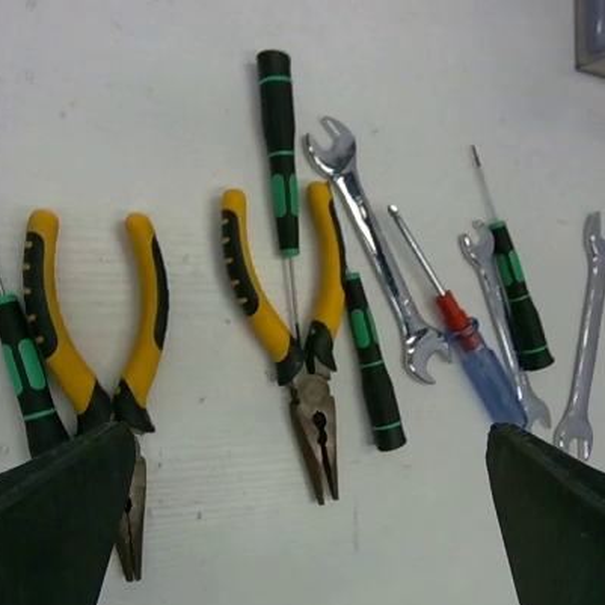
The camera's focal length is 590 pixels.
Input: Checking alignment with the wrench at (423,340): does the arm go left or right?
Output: Right
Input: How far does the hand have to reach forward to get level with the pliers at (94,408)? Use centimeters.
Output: Approx. 6 centimeters
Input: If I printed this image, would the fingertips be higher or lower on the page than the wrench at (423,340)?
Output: Lower
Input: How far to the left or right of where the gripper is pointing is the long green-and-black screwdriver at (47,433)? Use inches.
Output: 4 inches left
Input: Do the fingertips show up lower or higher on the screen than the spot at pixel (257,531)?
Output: Higher
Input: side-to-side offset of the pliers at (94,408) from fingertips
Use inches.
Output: 4 inches left
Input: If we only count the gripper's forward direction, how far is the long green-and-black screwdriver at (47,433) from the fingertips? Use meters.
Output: Approx. 0.05 meters
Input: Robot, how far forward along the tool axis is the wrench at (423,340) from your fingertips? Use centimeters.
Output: Approx. 14 centimeters
